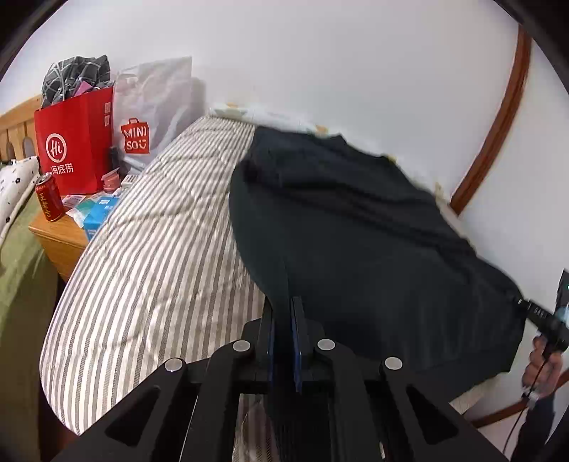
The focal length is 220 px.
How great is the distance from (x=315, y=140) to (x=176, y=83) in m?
0.373

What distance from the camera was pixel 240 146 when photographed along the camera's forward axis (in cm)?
38.9

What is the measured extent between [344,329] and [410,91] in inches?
27.44

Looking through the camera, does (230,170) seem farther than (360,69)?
No

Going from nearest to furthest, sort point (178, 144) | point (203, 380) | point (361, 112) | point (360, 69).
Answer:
point (203, 380) < point (178, 144) < point (360, 69) < point (361, 112)

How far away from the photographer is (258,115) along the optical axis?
19.21 inches

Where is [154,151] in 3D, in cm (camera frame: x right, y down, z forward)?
(-31.9, -23.9, 45.0)

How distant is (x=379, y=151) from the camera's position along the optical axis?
0.598m

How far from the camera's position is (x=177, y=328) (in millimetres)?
144

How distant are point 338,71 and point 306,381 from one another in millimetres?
654

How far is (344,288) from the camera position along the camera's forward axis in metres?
0.192

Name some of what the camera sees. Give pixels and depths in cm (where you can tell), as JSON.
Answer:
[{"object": "red can", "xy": [50, 197]}, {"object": "wooden nightstand", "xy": [60, 238]}, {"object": "black sweatshirt", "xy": [356, 242], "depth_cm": 24.8}, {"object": "red bag", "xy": [75, 142]}, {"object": "white Miniso bag", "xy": [142, 121], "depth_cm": 38.6}, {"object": "striped bed", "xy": [153, 256], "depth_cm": 17.7}]

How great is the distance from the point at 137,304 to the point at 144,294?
11 mm

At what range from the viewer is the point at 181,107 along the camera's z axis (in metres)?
0.431

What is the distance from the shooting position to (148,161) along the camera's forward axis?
46.2 cm

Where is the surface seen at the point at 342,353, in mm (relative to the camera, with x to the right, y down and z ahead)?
(22, 38, 69)

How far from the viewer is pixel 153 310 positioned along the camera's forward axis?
145mm

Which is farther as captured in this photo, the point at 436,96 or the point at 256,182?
the point at 436,96
